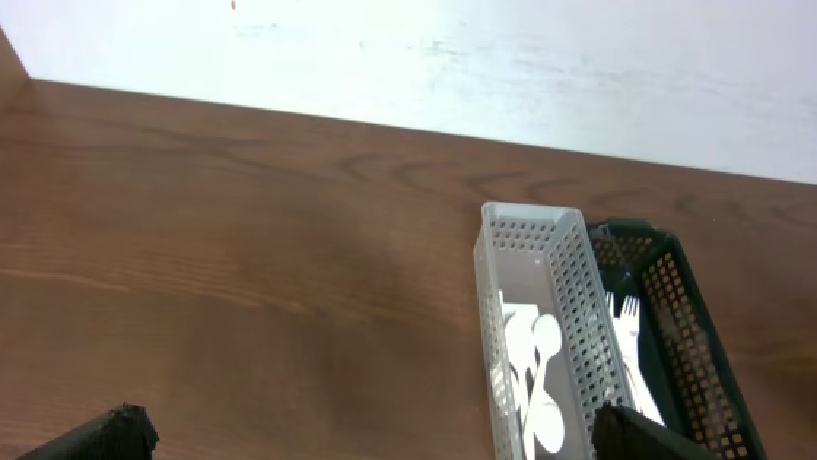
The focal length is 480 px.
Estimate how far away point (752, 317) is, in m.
0.638
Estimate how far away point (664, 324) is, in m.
0.582
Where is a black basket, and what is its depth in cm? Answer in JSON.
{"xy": [645, 269], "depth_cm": 62.0}
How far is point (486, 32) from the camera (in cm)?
62.6
